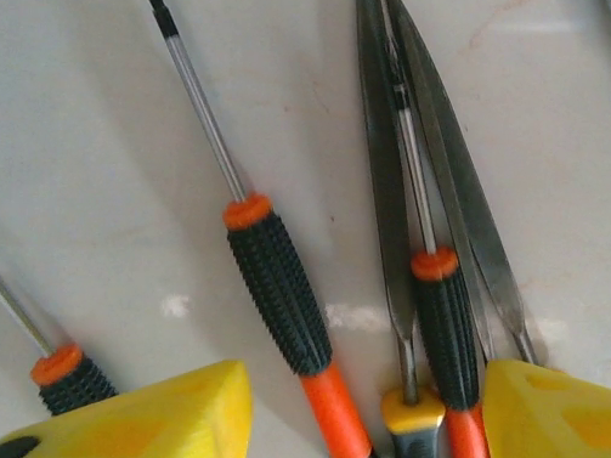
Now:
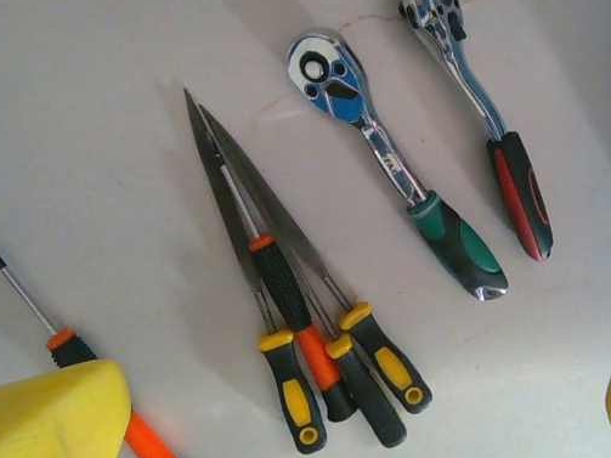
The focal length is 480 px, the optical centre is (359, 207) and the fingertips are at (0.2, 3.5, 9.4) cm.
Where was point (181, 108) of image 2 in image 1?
out of view
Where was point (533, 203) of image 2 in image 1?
out of view
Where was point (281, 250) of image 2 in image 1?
[466, 284]
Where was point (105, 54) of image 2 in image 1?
out of view
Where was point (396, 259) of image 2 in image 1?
out of view
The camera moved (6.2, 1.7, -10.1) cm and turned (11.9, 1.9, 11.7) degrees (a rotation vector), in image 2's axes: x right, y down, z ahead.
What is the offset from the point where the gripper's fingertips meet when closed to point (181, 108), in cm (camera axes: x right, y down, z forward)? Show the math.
Match in image 1: out of view, so can't triangulate
Depth ≈ 20.4 cm
Right of the camera = (x - centre x) · depth / focal length = (181 - 359) · 20.4 / 480 = -7.6 cm
Down from the camera = (y - centre y) · depth / focal length = (108 - 207) · 20.4 / 480 = -4.2 cm
Offset = (right, down, depth) - fingertips = (-7.6, -4.2, 20.4) - (0.2, 3.5, 9.4) = (-7.8, -7.7, 11.0) cm
Between the fingers? no
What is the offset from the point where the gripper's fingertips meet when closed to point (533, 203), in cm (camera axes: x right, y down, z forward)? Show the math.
Match in image 1: out of view, so can't triangulate
Depth ≈ 22.3 cm
Right of the camera = (x - centre x) · depth / focal length = (533 - 359) · 22.3 / 480 = 8.1 cm
Down from the camera = (y - centre y) · depth / focal length = (203 - 207) · 22.3 / 480 = -0.2 cm
Offset = (right, down, depth) - fingertips = (8.1, -0.2, 22.3) - (0.2, 3.5, 9.4) = (7.9, -3.7, 12.9) cm
Between the fingers? no
